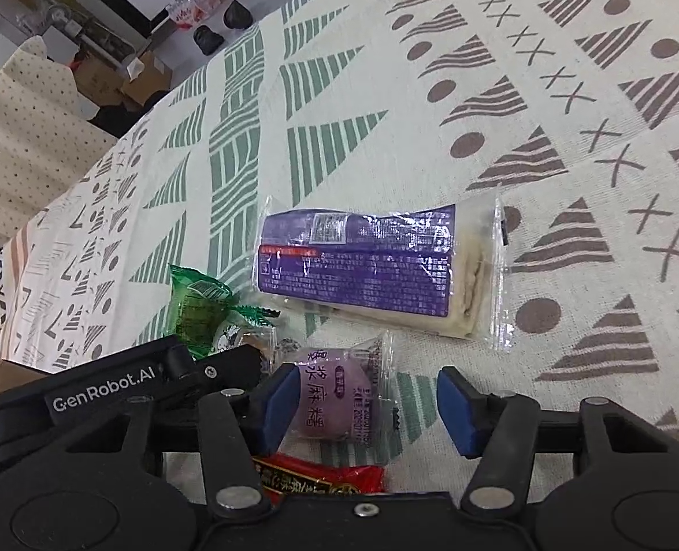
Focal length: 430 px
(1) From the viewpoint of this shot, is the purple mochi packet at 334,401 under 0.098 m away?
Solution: Nope.
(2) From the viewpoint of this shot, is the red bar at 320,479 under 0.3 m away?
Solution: Yep.
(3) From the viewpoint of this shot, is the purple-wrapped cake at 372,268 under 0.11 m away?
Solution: Nope.
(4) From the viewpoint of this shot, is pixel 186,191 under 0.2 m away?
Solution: Nope.
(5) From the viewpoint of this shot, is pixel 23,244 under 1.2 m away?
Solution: Yep.
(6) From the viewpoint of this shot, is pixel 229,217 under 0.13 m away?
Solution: Nope.
